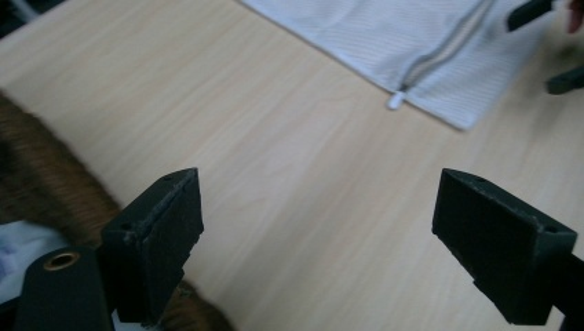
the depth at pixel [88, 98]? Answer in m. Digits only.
0.306
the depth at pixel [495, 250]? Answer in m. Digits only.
0.073
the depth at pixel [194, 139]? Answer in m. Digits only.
0.284
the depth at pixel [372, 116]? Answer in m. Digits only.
0.294
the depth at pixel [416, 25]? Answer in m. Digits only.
0.349
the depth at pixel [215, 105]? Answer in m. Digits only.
0.301
